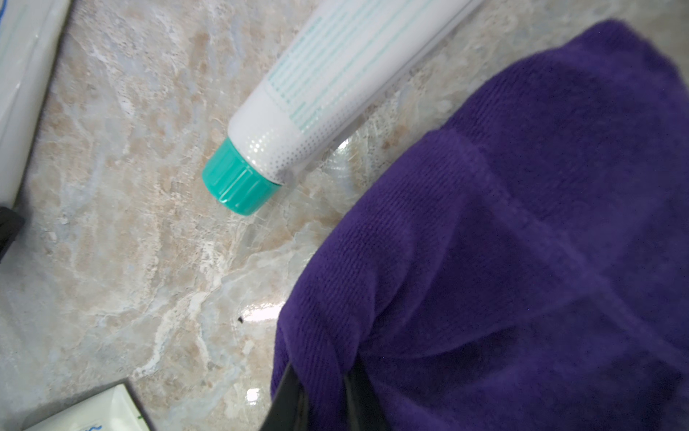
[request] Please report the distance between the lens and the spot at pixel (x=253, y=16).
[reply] I'd say 10.8 cm.
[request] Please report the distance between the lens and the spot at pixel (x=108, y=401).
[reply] I'd say 17.1 cm.
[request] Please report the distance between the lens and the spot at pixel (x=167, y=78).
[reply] I'd say 11.9 cm.
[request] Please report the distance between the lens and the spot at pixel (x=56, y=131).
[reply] I'd say 13.3 cm.
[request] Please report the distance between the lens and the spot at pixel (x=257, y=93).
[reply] I'd say 9.4 cm.
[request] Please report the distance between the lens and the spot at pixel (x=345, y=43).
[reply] I'd say 8.7 cm.
